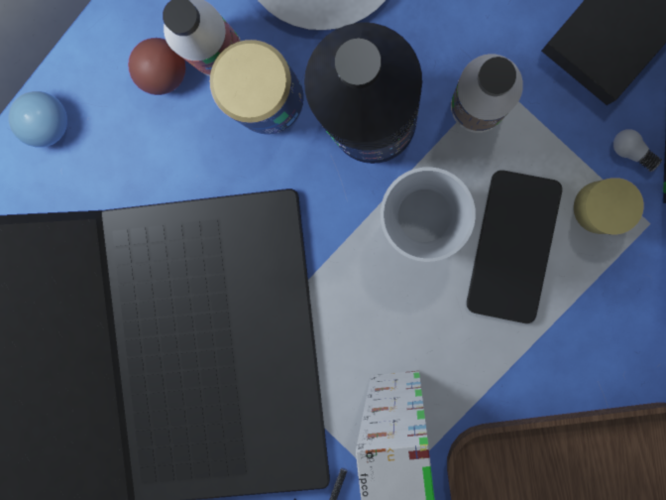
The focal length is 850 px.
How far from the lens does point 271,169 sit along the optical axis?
87.1 cm

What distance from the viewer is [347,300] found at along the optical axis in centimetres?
86.8

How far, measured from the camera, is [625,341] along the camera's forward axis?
0.848 metres

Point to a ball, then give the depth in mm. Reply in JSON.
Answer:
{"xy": [38, 119], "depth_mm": 834}

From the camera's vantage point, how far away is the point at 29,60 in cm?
104.7

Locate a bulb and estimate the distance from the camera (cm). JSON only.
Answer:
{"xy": [635, 149], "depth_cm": 81.7}

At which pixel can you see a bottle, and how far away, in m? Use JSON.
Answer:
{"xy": [197, 32], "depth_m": 0.740}

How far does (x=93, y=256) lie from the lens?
0.860 metres

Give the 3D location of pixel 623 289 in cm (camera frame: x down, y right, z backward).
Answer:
(3.9, 29.0, -84.7)

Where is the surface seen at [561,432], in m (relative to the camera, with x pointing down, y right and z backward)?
(0.183, 0.230, -0.853)

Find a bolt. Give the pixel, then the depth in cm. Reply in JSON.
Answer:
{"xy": [338, 484], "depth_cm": 86.6}

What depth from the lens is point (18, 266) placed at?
2.572 ft

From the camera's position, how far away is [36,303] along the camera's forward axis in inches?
31.39

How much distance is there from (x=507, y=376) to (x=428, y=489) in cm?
30.8

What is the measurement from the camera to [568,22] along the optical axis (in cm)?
80.5

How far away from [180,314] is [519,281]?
346mm

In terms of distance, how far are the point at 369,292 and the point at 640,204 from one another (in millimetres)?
274

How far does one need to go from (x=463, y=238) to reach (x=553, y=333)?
6.66 inches
